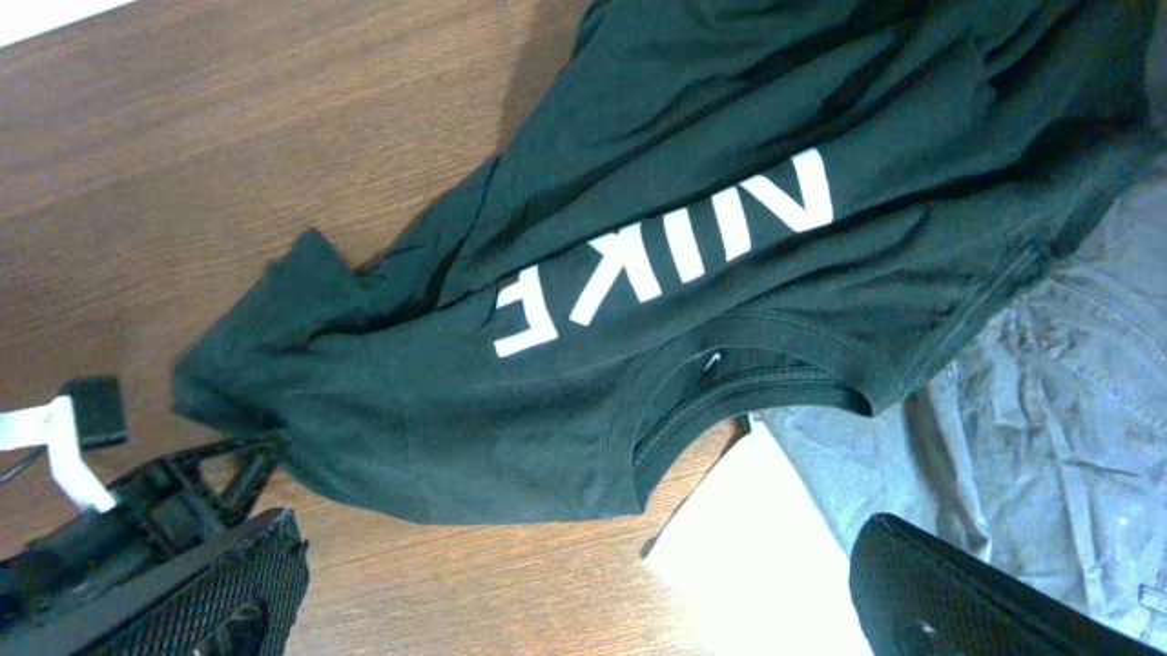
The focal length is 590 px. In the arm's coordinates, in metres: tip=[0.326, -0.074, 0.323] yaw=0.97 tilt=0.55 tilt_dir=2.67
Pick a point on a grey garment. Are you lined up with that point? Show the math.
Grey garment: pixel (1014, 458)
Going straight down, the gripper lands at: (615, 430)
Error right in the image ~ 0.247 m
Error up in the image ~ -0.014 m
Image right, in the arm's axes = (cos(yaw), sin(yaw)) = (cos(0.97), sin(0.97)) = (0.565, 0.825)
Image up, in the arm's axes = (-sin(yaw), cos(yaw)) = (-0.825, 0.565)
Move = error right * image right + error up * image up = 0.247 * (0.565, 0.825) + (-0.014) * (-0.825, 0.565) = (0.151, 0.196) m
Target = tip + move = (0.326, -0.074) + (0.151, 0.196) = (0.477, 0.122) m
Distance to move = sqrt(0.151**2 + 0.196**2) = 0.247 m
Lined up (within 0.02 m)? 0.247 >= 0.02, so no
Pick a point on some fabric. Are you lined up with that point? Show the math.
Fabric: pixel (795, 175)
Going straight down, the gripper lands at: (615, 430)
Error right in the image ~ 0.115 m
Error up in the image ~ 0.163 m
Image right, in the arm's axes = (cos(yaw), sin(yaw)) = (cos(0.97), sin(0.97)) = (0.565, 0.825)
Image up, in the arm's axes = (-sin(yaw), cos(yaw)) = (-0.825, 0.565)
Move = error right * image right + error up * image up = 0.115 * (0.565, 0.825) + 0.163 * (-0.825, 0.565) = (-0.070, 0.187) m
Target = tip + move = (0.326, -0.074) + (-0.070, 0.187) = (0.256, 0.113) m
Distance to move = sqrt((-0.070)**2 + 0.187**2) = 0.200 m
Lined up (within 0.02 m)? 0.200 >= 0.02, so no
